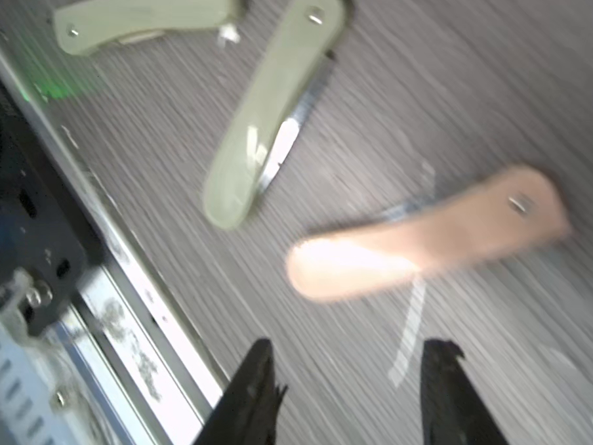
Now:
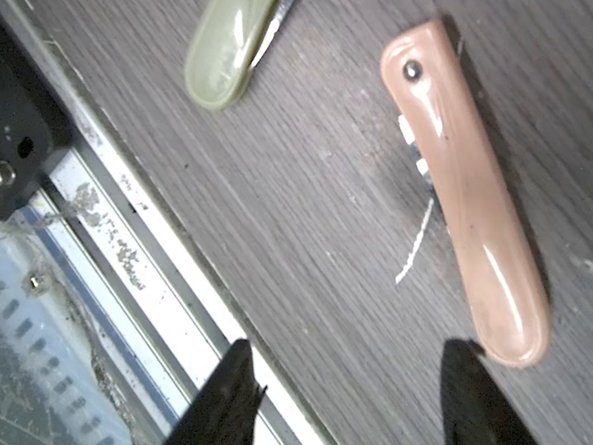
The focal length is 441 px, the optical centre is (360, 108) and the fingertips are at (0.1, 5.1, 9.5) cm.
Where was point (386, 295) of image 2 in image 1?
[383, 395]
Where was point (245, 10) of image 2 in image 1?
[253, 143]
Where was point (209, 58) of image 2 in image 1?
[223, 184]
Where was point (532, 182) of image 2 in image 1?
[500, 283]
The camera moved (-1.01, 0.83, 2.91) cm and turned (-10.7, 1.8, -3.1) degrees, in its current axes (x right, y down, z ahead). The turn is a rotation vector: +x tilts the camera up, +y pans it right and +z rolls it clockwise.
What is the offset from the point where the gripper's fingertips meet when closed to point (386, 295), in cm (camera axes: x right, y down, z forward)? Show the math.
In image 1: (383, 395)
Lens distortion: small
Corrected for the turn = (383, 395) rotated by (10.7, -1.8, 3.1) degrees = (356, 290)
Parallax in x = 356 - 386 = -30 px
Pixels from centre = 356 - 360 = -4 px
Depth = (focal length × move right - pixels from centre × move ahead) / parallax = (441 × (-1.01) - (-4) × 2.91) / (-30) = (-445.41 - (-11.64)) / (-30) = -433.77 / (-30) = 14.5 cm
Right of the camera ≈ 0.9 cm
Down from the camera ≈ 5.7 cm
Offset = (right, down, depth) - fingertips = (0.9, 5.7, 14.5) - (0.1, 5.1, 9.5) = (0.8, 0.6, 5.0) cm
Between the fingers? no
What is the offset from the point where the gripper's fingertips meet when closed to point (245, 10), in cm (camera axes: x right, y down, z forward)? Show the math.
In image 1: (253, 143)
Lens distortion: small, but non-square pixels can throw off triangulation
Depth ≈ 14.2 cm
Right of the camera ≈ -3.7 cm
Down from the camera ≈ -2.9 cm
Offset = (right, down, depth) - fingertips = (-3.7, -2.9, 14.2) - (0.1, 5.1, 9.5) = (-3.8, -8.0, 4.7) cm
Between the fingers? no
